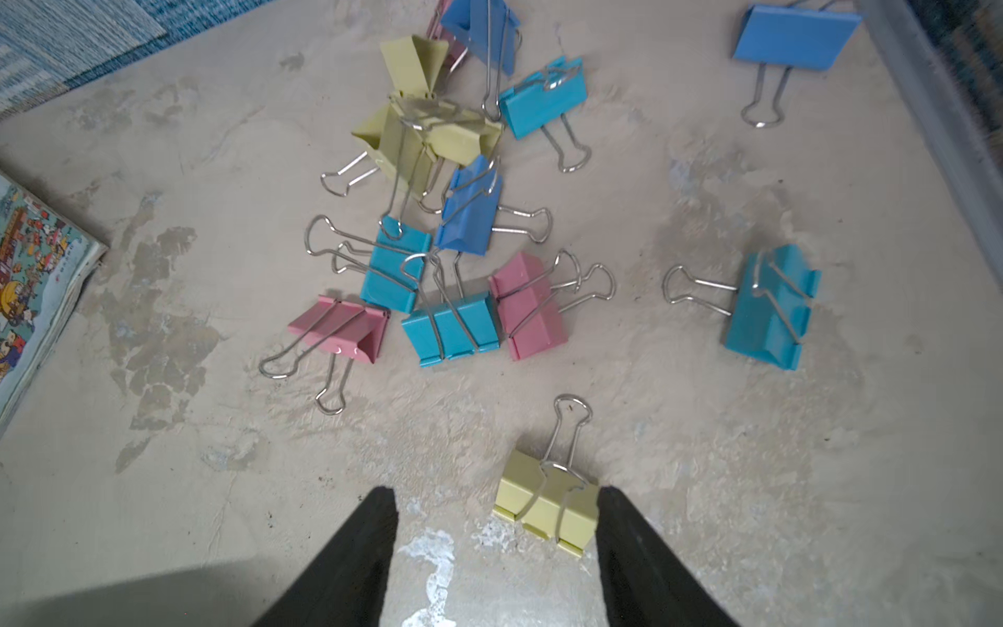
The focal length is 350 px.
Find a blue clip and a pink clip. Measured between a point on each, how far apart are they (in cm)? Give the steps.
Blue clip: pixel (465, 20), depth ~ 21.6 cm
Pink clip: pixel (357, 343), depth ~ 20.8 cm
Difference across the image ~ 19.4 cm
Depth difference = 21.6 - 20.8 = 0.8 cm
Distance = sqrt(difference across the image**2 + depth difference**2) = sqrt(19.4**2 + 0.8**2) = 19.4 cm
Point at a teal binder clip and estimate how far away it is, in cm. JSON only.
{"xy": [778, 288], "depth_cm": 17.2}
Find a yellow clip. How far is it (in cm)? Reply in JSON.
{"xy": [545, 497], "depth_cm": 17.3}
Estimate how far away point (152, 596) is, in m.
0.233
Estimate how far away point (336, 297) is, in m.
0.247
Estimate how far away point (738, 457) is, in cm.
18.2
